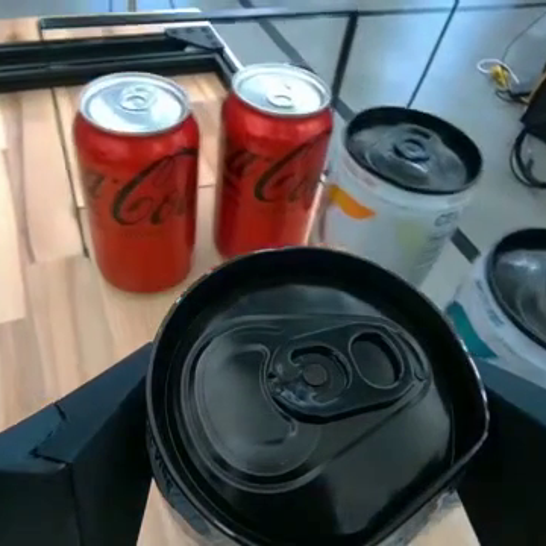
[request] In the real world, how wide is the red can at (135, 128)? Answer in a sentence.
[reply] A gripper closing on the red can at (135, 128) needs an opening of about 5.9 centimeters.
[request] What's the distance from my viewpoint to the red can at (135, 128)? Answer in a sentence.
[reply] The distance from the camera to the red can at (135, 128) comes out to 23.1 centimeters.
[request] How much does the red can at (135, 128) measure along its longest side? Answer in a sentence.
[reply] The longest measurement of the red can at (135, 128) is around 12.6 centimeters.
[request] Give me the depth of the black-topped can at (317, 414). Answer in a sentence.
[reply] The z-distance from the camera to the black-topped can at (317, 414) is 8.1 centimeters.
